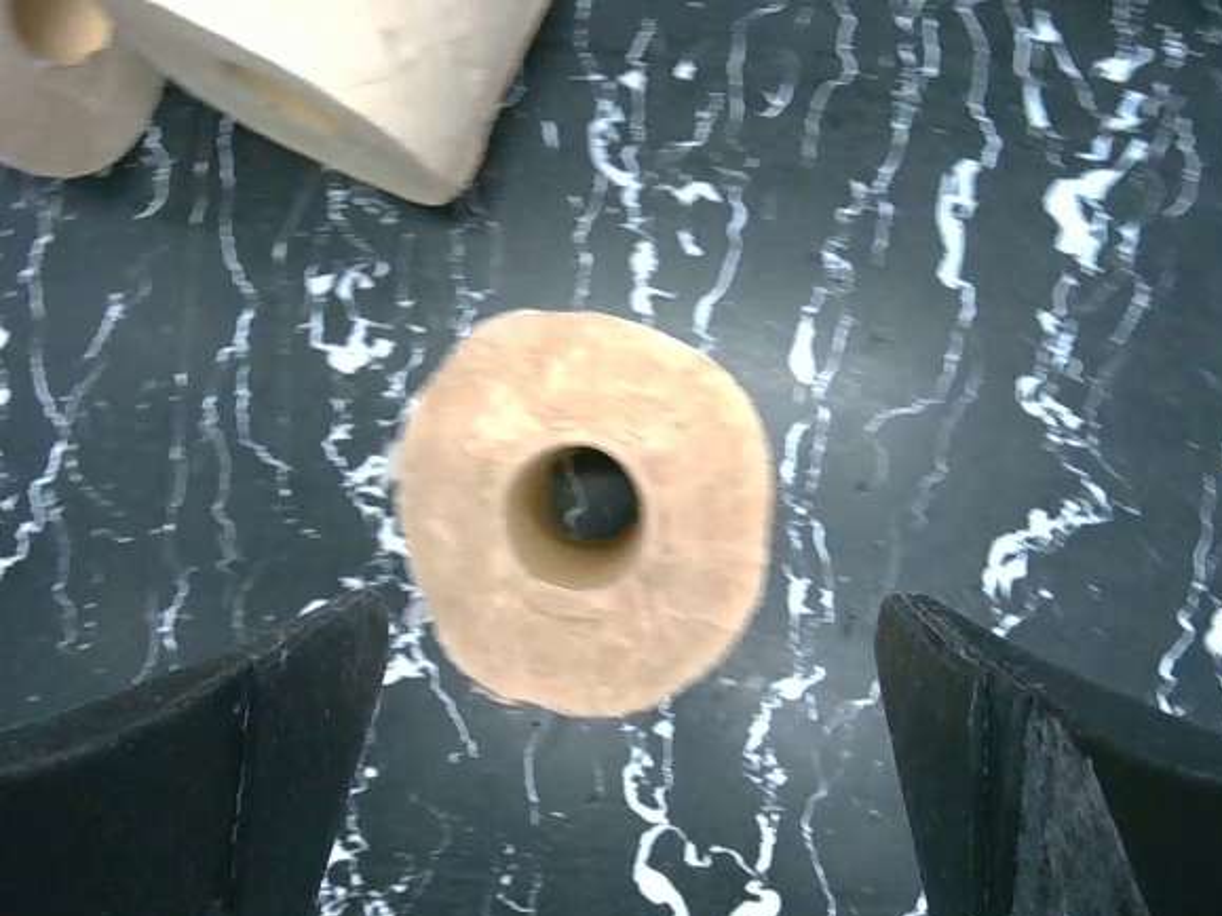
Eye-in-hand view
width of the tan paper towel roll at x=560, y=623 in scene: 10cm
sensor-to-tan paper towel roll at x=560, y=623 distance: 24cm
